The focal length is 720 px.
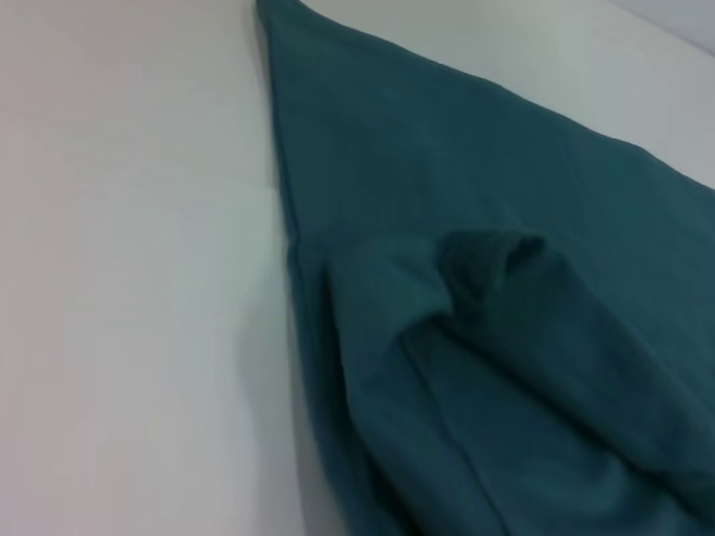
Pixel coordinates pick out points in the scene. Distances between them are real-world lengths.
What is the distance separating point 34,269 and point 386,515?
0.136 metres

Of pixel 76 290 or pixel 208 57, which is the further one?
pixel 208 57

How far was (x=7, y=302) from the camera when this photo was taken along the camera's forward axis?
21.9cm

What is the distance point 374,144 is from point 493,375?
5.80 inches

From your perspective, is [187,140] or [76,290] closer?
[76,290]

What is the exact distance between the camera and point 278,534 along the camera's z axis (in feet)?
0.685

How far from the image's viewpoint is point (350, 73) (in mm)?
425

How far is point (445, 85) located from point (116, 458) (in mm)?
354

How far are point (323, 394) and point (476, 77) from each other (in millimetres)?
335

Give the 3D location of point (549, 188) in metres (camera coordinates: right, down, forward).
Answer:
(0.121, -0.050, 0.456)

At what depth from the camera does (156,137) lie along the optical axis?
0.305m

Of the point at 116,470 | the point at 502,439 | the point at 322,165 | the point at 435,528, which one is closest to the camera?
the point at 116,470

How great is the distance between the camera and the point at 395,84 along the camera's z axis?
44.6cm

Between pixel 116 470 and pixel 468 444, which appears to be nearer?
pixel 116 470

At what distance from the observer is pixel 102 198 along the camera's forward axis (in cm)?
26.7

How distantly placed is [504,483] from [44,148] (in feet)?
0.684

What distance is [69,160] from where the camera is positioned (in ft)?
0.891

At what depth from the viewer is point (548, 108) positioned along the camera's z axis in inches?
21.77

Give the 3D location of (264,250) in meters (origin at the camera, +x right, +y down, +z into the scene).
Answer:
(-0.037, -0.007, 0.289)

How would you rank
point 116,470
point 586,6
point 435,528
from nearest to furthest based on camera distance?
point 116,470 < point 435,528 < point 586,6

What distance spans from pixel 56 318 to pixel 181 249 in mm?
58

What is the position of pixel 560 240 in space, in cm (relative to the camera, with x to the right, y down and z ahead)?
(11.6, -1.6, 41.5)

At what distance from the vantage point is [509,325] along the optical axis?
0.302 meters
